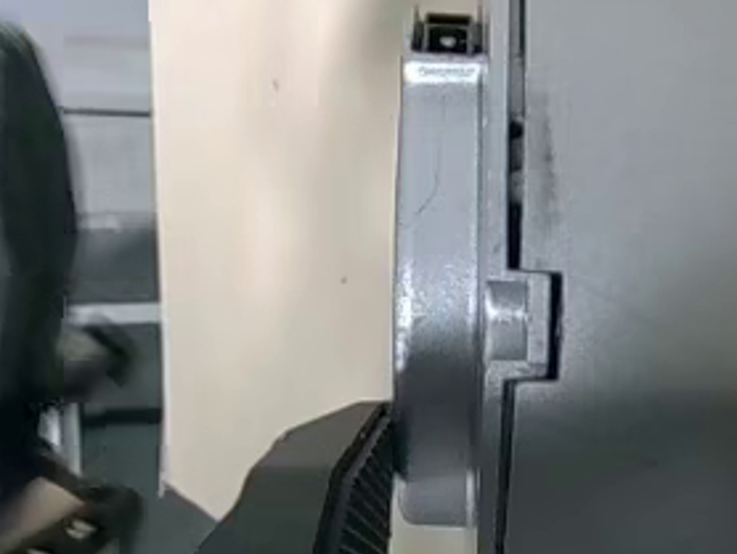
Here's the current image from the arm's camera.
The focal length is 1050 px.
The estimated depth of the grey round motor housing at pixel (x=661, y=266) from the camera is 8 centimetres.
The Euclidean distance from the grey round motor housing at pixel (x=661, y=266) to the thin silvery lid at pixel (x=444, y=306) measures 2 centimetres.
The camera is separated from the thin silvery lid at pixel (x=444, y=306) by 9 centimetres.
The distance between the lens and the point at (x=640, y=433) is 8 centimetres.
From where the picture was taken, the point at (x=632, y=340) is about 8 centimetres away.
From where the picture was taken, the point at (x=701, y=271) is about 8 centimetres away.
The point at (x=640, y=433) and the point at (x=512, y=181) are 2 centimetres apart.
